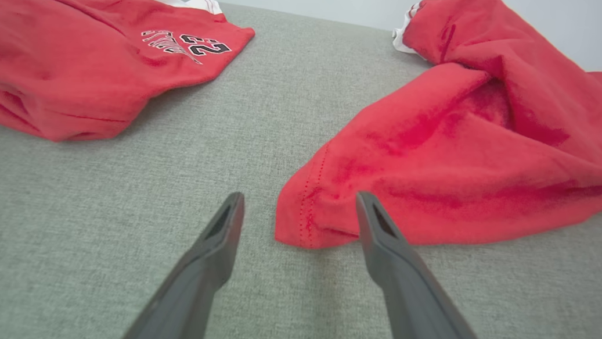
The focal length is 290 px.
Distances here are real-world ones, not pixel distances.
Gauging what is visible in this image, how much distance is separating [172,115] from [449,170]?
165 millimetres

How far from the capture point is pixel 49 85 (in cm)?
13.2

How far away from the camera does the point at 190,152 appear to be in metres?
0.161

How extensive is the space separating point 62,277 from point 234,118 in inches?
4.71

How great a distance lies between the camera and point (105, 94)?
0.466 ft

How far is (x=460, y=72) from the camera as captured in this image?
20.7 cm

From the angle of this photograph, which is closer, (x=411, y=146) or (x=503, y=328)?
(x=503, y=328)

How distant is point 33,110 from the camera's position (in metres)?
0.135

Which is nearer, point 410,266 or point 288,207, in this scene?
point 410,266

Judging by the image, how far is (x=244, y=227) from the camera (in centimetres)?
13.8

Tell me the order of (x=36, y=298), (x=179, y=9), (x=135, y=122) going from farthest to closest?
1. (x=179, y=9)
2. (x=135, y=122)
3. (x=36, y=298)

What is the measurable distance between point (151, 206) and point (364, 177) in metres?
0.108

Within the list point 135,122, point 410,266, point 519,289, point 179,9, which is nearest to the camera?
point 410,266

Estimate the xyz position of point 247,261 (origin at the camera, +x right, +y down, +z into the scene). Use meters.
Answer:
(-0.025, 0.042, 0.129)

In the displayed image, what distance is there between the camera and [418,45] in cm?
26.8

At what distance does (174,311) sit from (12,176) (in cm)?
14.7

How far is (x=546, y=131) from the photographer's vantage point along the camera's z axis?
17.1 cm

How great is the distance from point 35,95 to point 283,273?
0.145m

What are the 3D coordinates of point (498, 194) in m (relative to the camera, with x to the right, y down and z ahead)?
(0.105, 0.013, 0.151)

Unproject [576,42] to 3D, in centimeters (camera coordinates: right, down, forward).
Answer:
(53.4, -24.6, 53.6)

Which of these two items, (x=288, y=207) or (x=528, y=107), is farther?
(x=528, y=107)

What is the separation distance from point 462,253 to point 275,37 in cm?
24.1

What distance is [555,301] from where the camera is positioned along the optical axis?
0.449 feet
